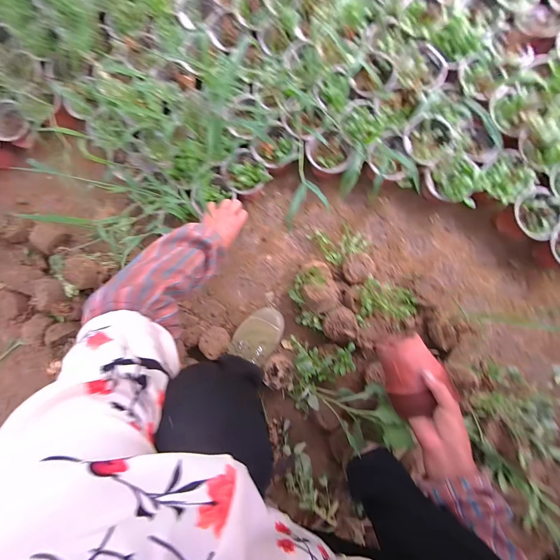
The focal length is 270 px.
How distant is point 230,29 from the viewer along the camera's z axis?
0.601 metres

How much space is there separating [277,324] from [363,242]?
10.94 inches

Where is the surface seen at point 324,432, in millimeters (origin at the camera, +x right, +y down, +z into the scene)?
(97, 336, 586)

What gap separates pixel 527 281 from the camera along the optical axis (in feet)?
1.906

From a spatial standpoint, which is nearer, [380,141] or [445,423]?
[445,423]

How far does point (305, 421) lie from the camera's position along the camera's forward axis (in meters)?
0.603

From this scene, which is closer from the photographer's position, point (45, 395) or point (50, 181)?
point (45, 395)

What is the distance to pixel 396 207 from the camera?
2.027ft

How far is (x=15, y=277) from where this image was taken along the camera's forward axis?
627 mm

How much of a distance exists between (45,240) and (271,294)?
55.7cm

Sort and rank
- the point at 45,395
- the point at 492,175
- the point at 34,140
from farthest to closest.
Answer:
1. the point at 34,140
2. the point at 492,175
3. the point at 45,395

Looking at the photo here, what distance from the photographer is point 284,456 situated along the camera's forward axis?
0.595 m

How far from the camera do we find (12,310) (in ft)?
2.117

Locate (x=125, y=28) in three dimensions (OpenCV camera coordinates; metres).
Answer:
(-0.359, -0.586, 0.620)

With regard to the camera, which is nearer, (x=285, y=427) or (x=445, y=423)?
(x=445, y=423)

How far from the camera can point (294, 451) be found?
0.597m

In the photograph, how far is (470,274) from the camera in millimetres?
599

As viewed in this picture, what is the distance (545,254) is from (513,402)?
0.999 feet

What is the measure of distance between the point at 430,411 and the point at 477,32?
744 mm

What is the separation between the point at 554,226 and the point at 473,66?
0.374 m

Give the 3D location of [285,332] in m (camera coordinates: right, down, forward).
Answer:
(0.014, 0.125, 0.628)

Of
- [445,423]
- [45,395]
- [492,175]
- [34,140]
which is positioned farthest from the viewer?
[34,140]

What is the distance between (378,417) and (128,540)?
437mm
